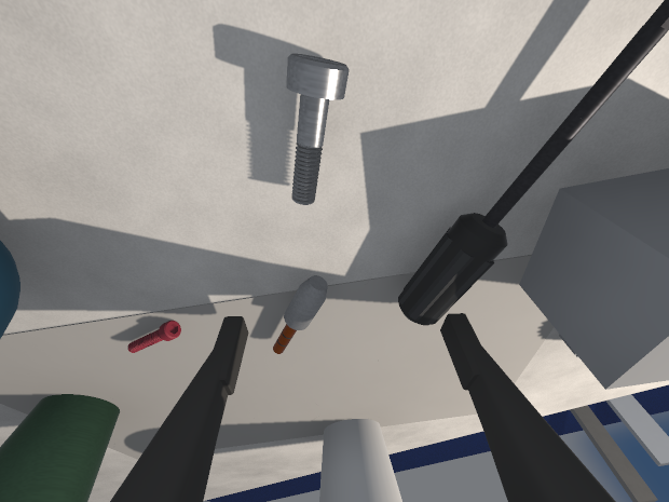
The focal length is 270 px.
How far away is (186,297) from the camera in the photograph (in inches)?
4.96

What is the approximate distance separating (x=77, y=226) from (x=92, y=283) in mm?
32

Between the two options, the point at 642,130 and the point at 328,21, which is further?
the point at 642,130

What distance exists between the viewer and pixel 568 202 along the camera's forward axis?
10.0cm

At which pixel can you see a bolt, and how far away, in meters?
[312,116], 0.070 meters

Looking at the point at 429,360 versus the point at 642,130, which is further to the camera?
the point at 429,360

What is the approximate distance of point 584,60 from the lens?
7.7cm

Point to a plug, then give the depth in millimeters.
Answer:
(301, 310), 118 millimeters

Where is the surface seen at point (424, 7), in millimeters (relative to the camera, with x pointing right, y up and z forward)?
(22, 60, 66)

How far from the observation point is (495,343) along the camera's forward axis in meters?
0.177

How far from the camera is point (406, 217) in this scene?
0.107 metres

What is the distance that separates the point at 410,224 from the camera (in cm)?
10.9

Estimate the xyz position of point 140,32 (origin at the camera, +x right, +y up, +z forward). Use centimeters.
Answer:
(-4.7, 5.3, 6.5)

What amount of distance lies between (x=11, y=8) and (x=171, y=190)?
0.163ft

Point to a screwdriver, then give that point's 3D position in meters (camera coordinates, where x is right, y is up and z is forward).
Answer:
(483, 234), at (0.052, 0.006, 0.093)

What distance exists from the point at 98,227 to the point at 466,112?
0.134m

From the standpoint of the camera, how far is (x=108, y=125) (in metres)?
0.077

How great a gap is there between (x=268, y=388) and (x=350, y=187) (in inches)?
6.46

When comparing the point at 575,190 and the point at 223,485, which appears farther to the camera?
the point at 223,485

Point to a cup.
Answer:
(357, 469)

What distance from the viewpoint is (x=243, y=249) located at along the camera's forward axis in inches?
4.35
